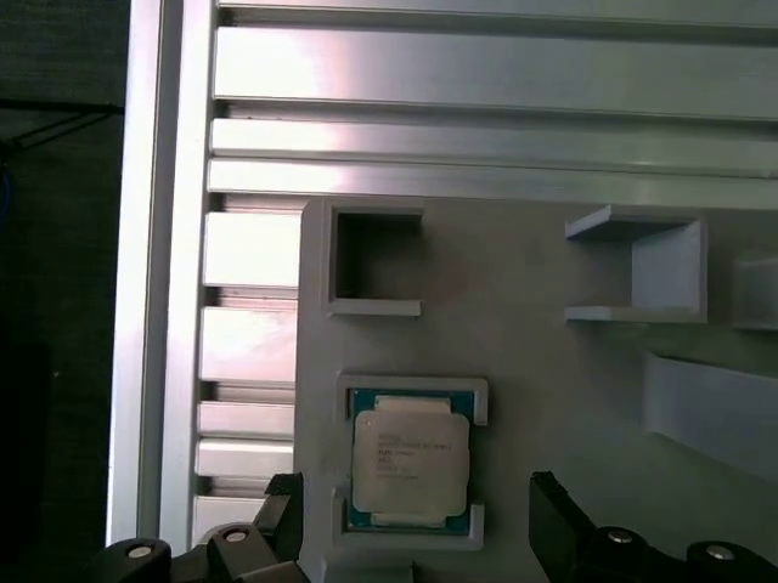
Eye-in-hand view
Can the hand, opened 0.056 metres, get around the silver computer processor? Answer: Yes.
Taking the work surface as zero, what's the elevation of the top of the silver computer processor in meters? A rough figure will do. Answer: ~0.02 metres.
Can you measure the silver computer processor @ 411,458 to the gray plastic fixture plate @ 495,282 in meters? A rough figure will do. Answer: ~0.08 metres.
